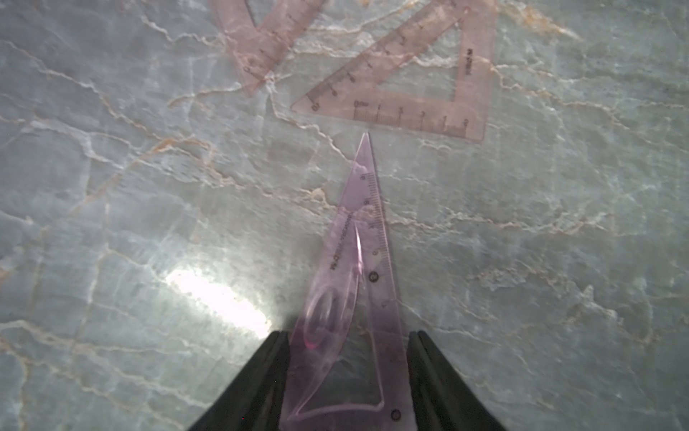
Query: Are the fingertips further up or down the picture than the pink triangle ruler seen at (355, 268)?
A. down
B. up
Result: A.
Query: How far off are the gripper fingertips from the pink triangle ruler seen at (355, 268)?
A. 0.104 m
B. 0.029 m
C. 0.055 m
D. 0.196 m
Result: B.
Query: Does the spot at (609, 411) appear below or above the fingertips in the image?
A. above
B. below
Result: B.
